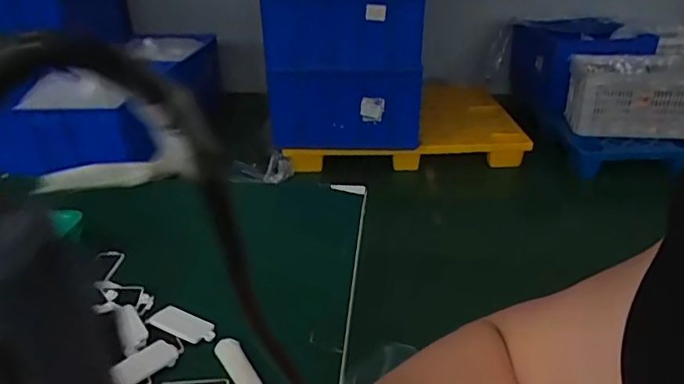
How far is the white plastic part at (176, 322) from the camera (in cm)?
55.0
